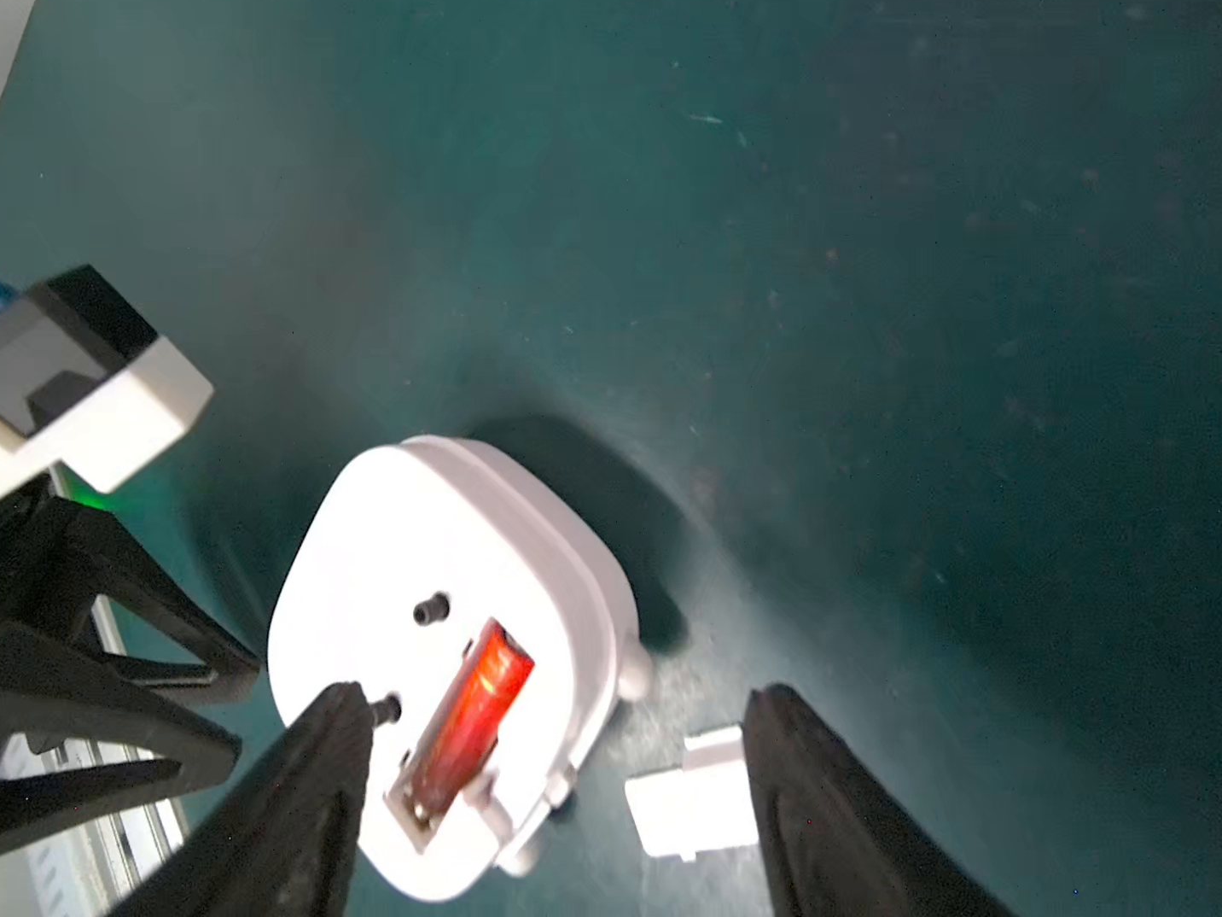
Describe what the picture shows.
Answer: A white rounded device with an open compartment holding a red battery lies on a dark green surface beside a small white plastic cover, with black gripper fingers in the foreground and another black mechanical gripper at the left.
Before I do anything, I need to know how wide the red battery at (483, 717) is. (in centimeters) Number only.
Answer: 1.6
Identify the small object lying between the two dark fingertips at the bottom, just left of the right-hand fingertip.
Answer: It is a small white plastic cover with tabs.
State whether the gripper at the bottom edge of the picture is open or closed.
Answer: The gripper is open.
